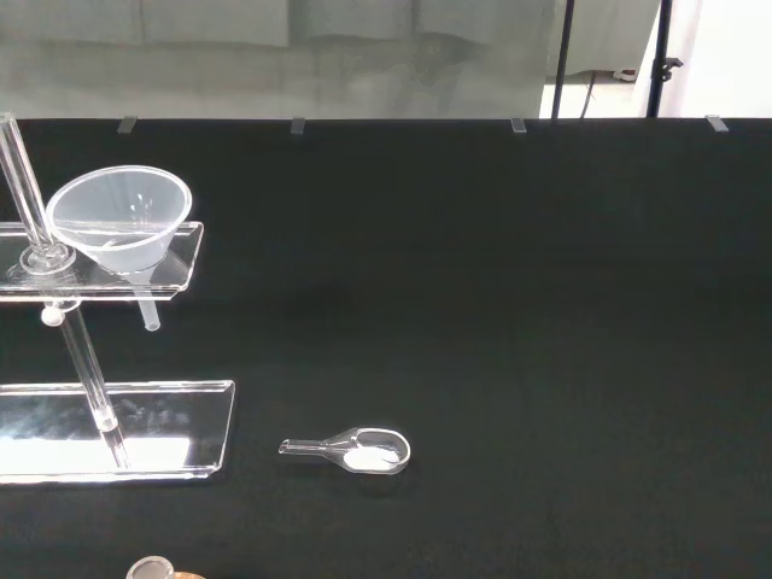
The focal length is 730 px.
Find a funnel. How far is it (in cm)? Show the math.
Position in the image: (118, 214)
Edges: (69, 183), (171, 239)
Span in the image = sqrt((171 - 69)^2 + (239 - 183)^2) = 116 px
Physical span ≈ 8.0 cm
Depth = focal length * physical span / span in the image = 730 * 8.0 / 116 = 50.3 cm
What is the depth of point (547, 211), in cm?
89.2
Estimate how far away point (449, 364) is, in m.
0.692
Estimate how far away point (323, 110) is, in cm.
133.3
